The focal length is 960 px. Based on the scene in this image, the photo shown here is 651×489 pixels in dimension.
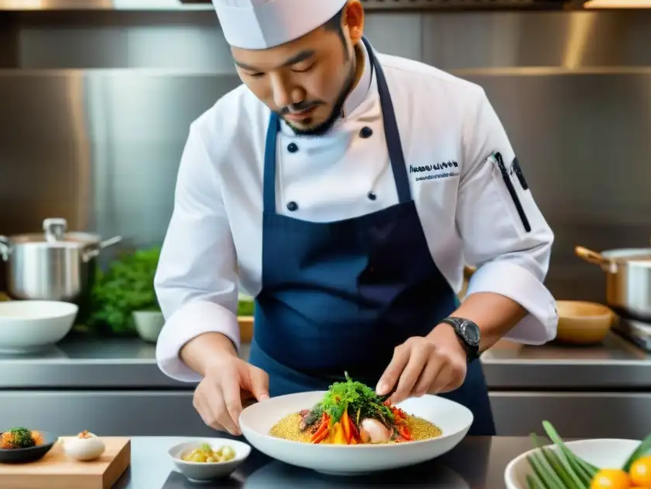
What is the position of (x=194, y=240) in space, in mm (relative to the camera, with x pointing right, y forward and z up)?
(-274, 2023, 9)

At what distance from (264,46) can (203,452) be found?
2.21 ft

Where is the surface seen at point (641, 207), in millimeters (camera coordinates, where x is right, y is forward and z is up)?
(1147, 3472, 134)

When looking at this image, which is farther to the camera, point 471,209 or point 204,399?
point 471,209

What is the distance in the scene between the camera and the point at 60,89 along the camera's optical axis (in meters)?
3.55

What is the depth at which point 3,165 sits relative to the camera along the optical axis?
11.8 ft

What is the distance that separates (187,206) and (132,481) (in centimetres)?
68

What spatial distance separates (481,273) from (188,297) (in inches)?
23.8

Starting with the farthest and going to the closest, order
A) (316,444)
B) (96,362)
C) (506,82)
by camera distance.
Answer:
1. (506,82)
2. (96,362)
3. (316,444)

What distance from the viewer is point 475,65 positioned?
3.49 meters

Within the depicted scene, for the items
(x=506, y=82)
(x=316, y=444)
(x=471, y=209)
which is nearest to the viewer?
(x=316, y=444)

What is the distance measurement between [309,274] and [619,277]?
4.43 feet

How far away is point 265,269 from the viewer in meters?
2.07

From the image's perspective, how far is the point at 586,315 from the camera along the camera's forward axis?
309 cm

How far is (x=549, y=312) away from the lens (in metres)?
1.93

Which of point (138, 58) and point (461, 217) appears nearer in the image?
point (461, 217)

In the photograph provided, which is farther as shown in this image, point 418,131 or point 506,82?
point 506,82

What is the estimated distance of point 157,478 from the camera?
1563 mm

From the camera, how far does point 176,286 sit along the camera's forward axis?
6.56ft

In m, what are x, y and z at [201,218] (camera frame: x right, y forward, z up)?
(-0.26, 2.03, 0.05)

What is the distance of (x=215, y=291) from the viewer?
2.01 m

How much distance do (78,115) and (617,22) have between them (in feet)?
6.50

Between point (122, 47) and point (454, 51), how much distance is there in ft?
4.00
